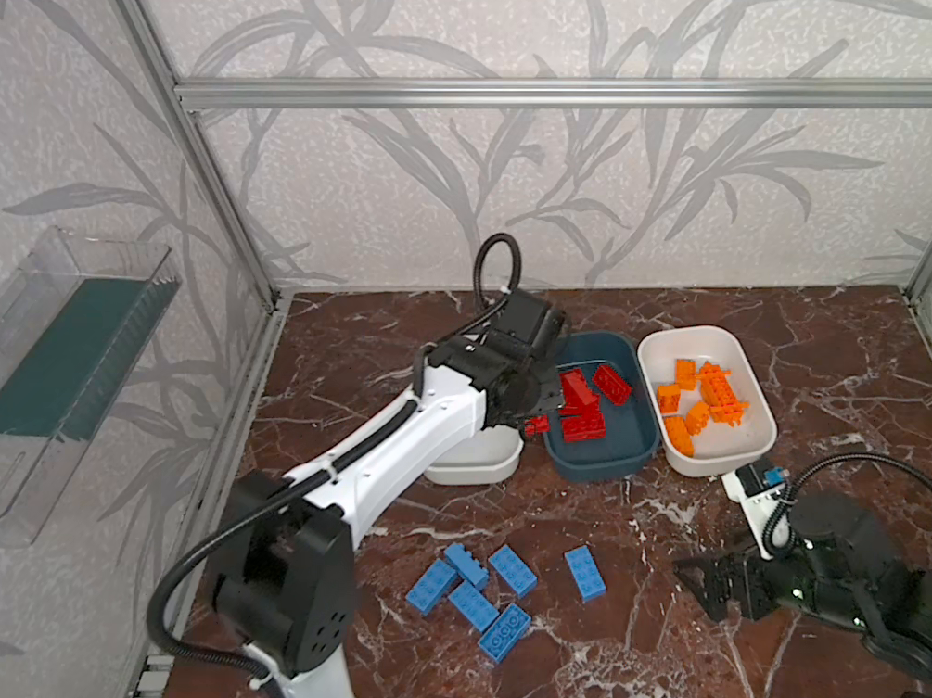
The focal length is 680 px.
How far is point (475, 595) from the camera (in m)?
0.867
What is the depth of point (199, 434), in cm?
106.5
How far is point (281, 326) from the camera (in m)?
1.194
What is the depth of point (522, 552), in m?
0.910
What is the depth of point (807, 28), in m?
0.917
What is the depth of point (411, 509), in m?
0.965
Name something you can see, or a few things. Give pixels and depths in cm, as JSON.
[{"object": "blue brick upside down", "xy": [501, 637], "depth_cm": 83.5}, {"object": "orange lego chassis plate", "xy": [719, 394], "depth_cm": 103.5}, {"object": "red brick right upside down", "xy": [579, 427], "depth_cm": 102.1}]
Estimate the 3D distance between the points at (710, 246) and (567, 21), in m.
0.465
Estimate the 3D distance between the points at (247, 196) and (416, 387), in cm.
70.5
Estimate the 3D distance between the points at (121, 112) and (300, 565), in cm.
73.1
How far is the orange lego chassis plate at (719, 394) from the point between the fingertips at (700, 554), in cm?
33.3
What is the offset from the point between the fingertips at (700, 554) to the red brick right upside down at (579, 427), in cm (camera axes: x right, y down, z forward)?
-12.9, -11.1, 26.4
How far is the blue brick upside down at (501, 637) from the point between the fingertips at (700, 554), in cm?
27.1
